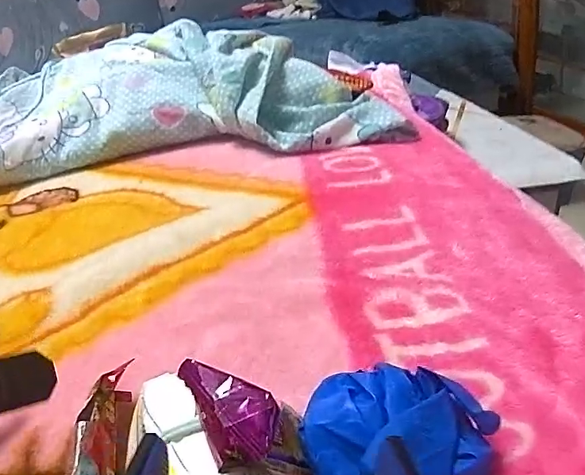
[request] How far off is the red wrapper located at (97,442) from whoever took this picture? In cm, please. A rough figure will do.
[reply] The camera is 16 centimeters from the red wrapper located at (97,442).
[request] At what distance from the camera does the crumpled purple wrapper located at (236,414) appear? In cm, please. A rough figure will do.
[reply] Somewhere near 12 centimeters.
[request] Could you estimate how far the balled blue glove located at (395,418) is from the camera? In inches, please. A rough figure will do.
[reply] Its depth is about 6 inches.
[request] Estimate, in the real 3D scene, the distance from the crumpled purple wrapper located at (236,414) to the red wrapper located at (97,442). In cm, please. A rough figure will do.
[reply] 8 centimeters
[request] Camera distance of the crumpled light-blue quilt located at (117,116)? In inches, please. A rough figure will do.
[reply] Estimated at 18 inches.
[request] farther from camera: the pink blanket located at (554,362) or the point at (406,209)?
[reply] The point at (406,209) is farther.
